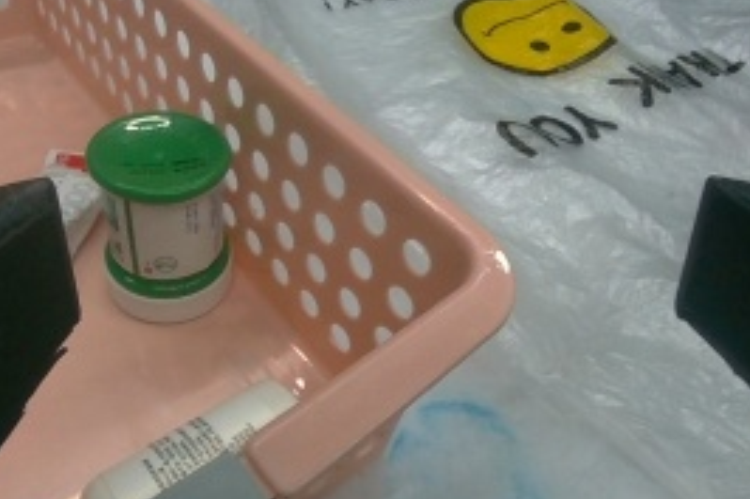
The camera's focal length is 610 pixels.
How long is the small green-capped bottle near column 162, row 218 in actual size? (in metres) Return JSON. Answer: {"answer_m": 0.065}
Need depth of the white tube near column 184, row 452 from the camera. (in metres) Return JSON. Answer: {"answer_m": 0.137}
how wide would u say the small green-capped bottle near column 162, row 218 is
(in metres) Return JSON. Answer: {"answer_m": 0.032}
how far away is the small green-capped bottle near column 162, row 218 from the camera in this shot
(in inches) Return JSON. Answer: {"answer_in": 6.6}
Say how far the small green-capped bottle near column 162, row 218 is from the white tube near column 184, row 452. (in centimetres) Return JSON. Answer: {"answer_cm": 6.3}
